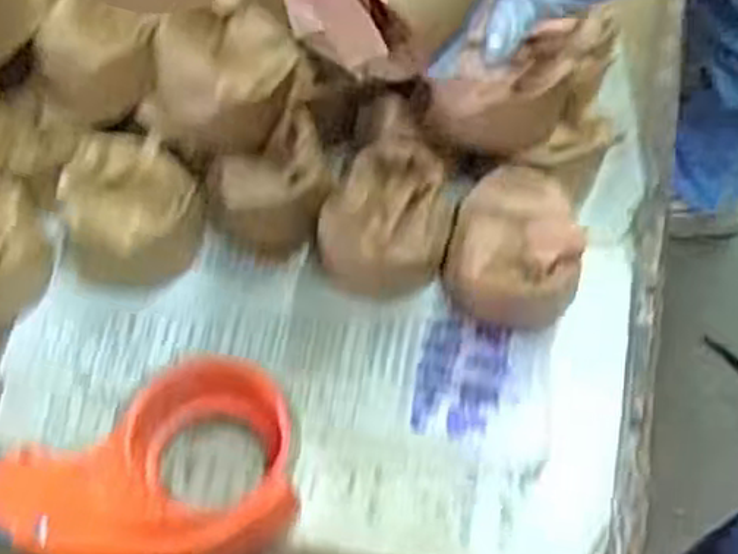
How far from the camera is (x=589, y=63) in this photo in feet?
1.939

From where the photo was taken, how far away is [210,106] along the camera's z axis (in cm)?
54.1

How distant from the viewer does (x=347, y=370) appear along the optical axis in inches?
21.73

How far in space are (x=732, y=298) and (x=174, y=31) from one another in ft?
3.867

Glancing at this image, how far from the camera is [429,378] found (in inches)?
21.55

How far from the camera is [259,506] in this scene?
46.5 centimetres

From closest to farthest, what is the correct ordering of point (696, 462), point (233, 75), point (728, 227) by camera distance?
point (233, 75), point (696, 462), point (728, 227)

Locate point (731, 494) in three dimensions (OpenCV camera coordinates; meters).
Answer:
(0.494, 0.296, 1.346)

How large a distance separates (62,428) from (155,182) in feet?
0.479

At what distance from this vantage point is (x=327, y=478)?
1.682 ft

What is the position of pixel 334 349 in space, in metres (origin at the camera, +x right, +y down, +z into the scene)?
(-0.020, 0.041, 0.558)

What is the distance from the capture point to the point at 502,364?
0.550m

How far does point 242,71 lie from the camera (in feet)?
1.760

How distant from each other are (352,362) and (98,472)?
0.155 m

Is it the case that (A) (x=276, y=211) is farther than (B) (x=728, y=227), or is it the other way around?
(B) (x=728, y=227)

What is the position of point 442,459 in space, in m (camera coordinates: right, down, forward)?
(0.040, 0.098, 0.528)

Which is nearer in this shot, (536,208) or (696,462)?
(536,208)

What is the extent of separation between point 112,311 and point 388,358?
0.540 feet

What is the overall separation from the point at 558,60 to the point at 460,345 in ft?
0.538

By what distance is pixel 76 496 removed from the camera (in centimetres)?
45.8

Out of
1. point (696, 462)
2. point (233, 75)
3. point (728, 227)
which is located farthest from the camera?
point (728, 227)

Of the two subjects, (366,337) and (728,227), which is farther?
(728,227)

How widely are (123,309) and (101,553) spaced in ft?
0.555
